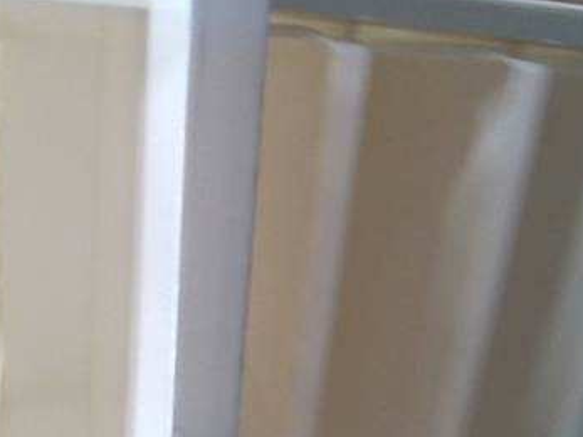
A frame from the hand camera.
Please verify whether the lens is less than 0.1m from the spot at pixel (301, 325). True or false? False
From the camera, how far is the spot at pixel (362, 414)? Roughly 0.276m
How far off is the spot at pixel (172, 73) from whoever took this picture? Roughly 0.105m
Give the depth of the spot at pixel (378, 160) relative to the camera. Roughly 0.243m
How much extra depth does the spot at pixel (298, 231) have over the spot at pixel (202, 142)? Roughly 0.129m
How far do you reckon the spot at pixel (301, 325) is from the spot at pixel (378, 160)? Roughly 0.066m
